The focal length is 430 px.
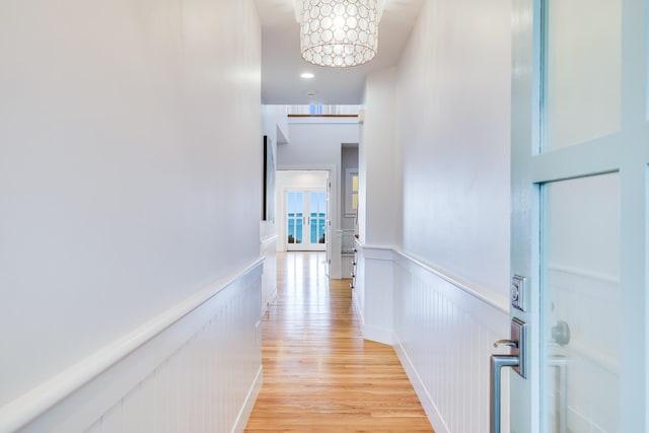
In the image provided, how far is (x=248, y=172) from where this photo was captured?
2549 mm

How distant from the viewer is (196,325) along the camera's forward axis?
1466mm

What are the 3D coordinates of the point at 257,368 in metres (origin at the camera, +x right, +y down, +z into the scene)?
(-0.43, 0.97, 2.77)

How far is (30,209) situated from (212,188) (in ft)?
3.48

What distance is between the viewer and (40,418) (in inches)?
25.8

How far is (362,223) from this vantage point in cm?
449

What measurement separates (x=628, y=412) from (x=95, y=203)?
3.03 ft

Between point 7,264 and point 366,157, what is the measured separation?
11.8 ft

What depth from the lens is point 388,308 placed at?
12.8 feet

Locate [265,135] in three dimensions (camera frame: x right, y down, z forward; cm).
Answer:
(-70, -95, 509)

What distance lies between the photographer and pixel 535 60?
0.76 m

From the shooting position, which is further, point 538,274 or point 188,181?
point 188,181

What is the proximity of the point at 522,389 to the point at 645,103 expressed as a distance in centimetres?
54

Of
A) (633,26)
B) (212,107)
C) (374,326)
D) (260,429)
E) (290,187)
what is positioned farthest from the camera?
(290,187)

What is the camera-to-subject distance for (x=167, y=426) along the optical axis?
1.22 meters

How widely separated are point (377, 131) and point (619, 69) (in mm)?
3499

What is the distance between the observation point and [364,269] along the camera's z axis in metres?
4.09

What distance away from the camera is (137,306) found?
103cm

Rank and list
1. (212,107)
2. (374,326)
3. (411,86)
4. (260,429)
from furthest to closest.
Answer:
(374,326)
(411,86)
(260,429)
(212,107)

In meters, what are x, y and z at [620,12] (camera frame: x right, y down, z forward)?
(0.38, -0.26, 0.56)

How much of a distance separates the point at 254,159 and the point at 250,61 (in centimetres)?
59

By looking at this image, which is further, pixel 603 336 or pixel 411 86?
pixel 411 86

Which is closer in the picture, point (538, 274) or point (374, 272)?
point (538, 274)
